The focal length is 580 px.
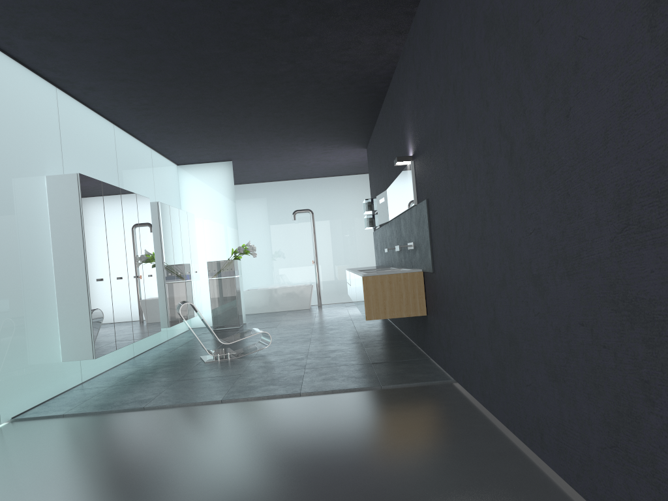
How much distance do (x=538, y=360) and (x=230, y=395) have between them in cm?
349

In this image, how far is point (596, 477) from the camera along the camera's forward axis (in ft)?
8.78

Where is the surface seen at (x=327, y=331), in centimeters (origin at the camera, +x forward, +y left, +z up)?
(1063, 11, -125)

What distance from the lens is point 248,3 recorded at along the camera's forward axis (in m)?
5.51

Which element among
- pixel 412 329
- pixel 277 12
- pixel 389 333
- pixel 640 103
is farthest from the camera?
pixel 389 333

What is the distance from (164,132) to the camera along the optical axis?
1016cm

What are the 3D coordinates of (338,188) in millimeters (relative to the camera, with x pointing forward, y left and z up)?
(17202, -146, 2209)

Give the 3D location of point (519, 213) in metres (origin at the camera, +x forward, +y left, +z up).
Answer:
(3.41, -1.09, 0.29)

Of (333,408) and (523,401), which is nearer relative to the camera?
(523,401)

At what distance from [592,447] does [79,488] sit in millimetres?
3032

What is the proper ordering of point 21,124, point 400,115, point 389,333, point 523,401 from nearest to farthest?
point 523,401 < point 21,124 < point 400,115 < point 389,333

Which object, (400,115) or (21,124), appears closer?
(21,124)

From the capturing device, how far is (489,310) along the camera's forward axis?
4231mm

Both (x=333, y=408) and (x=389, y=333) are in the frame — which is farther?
(x=389, y=333)

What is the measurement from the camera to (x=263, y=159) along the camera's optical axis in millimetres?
13569

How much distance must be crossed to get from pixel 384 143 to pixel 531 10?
6.87m

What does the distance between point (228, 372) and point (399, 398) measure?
2.77 m

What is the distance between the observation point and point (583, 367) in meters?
2.72

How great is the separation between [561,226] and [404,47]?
4.77m

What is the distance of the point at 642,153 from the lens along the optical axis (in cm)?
207

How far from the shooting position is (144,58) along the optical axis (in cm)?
666

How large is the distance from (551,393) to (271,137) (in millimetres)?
9126

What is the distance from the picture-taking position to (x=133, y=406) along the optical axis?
576 cm
